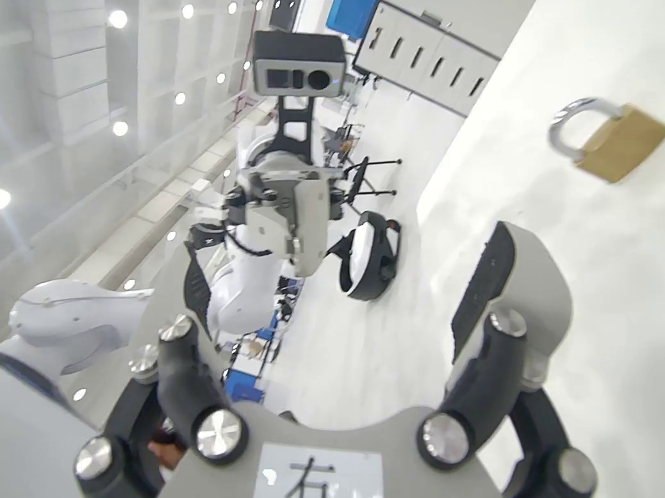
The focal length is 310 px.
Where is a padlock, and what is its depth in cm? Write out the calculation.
Location: (612, 141)
Edge pixels: (584, 171), (623, 105)
Size in the image = √((623 − 584)² + (171 − 105)²) = 77 px
True size ≈ 4.2 cm
Distance = focal length × true size ÷ size in the image = 310 × 4.2 ÷ 77 = 16.9 cm
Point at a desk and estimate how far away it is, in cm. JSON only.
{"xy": [644, 303], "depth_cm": 14.9}
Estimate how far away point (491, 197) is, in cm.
32.7
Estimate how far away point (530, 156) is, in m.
0.285
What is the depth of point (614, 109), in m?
0.168
